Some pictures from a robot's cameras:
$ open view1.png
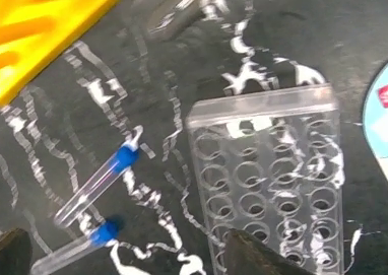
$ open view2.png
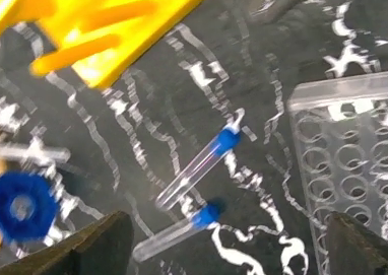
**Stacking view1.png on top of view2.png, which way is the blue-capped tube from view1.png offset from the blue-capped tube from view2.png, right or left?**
left

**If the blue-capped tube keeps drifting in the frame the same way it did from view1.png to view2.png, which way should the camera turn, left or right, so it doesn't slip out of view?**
right

